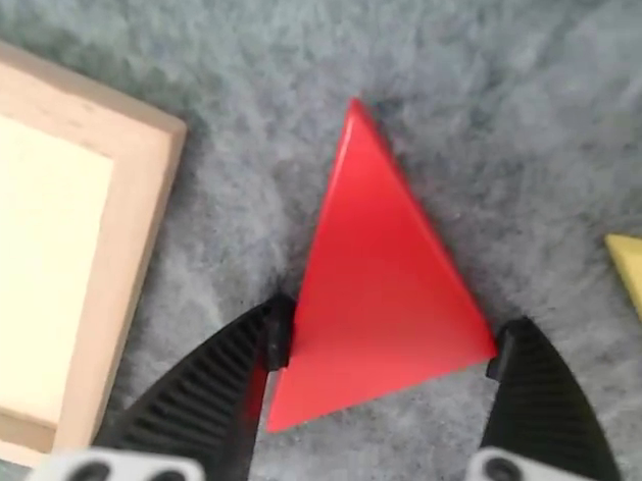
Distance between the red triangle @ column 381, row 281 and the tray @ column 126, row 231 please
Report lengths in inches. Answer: 2.2 inches
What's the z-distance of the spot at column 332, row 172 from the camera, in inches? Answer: 3.7 inches
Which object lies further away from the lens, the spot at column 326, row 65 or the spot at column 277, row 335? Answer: the spot at column 277, row 335
